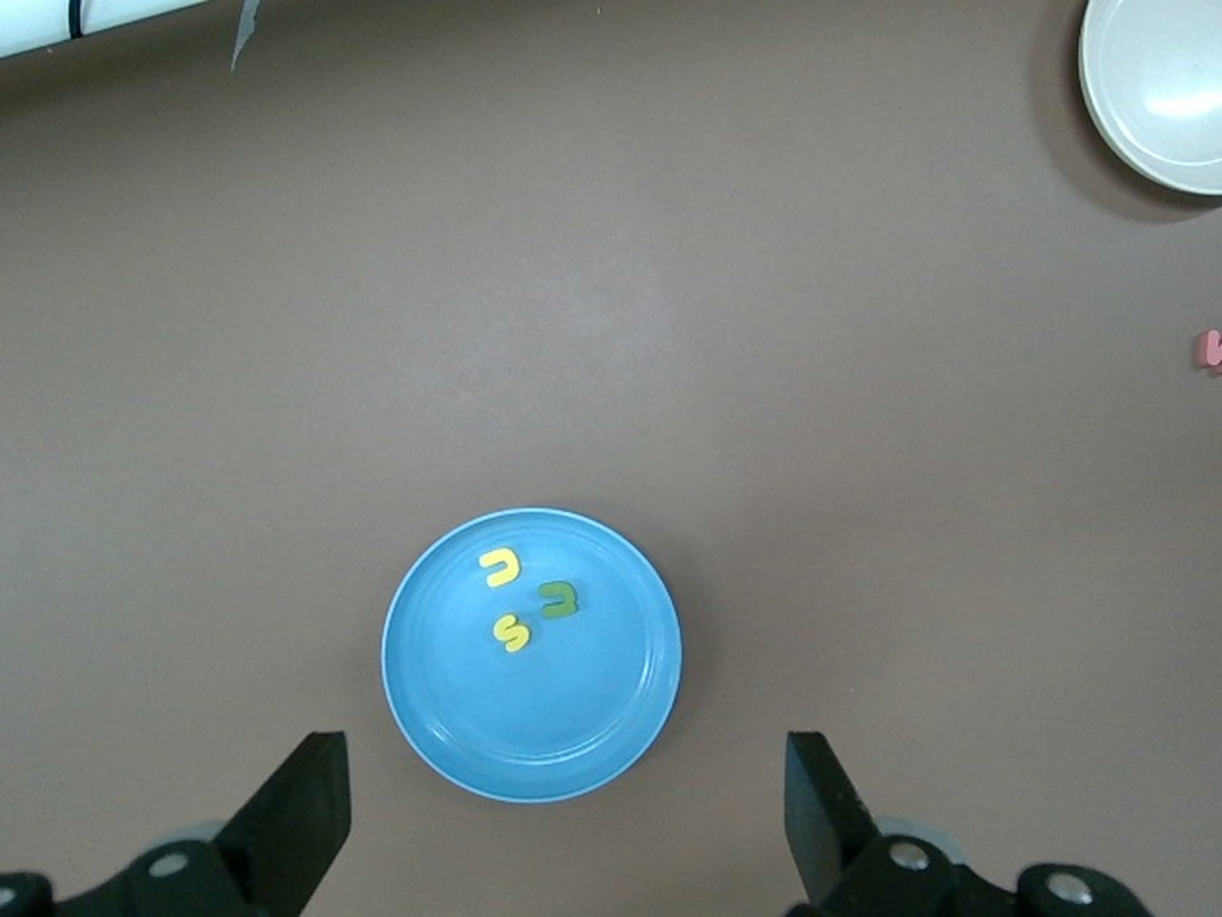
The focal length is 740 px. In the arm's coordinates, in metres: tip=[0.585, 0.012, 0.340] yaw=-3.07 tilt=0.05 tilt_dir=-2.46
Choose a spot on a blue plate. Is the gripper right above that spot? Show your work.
Blue plate: at (531, 648)
Where the gripper would land: (581, 531)
Gap right in the picture ≈ -0.037 m
Gap up in the picture ≈ -0.080 m
Picture right, in the arm's axes = (cos(yaw), sin(yaw)) = (cos(-3.07), sin(-3.07)) = (-0.997, -0.072)
Picture up, in the arm's axes = (-sin(yaw), cos(yaw)) = (0.072, -0.997)
Move = gap right × picture right + gap up × picture up = -0.037 × (-0.997, -0.072) + (-0.080) × (0.072, -0.997) = (0.031, 0.082) m
Target = tip + move = (0.585, 0.012) + (0.031, 0.082) = (0.616, 0.094) m
Length of the move = √(0.031² + 0.082²) = 0.088 m
Lined up (within 0.02 m)? 0.088 ≥ 0.02, so no
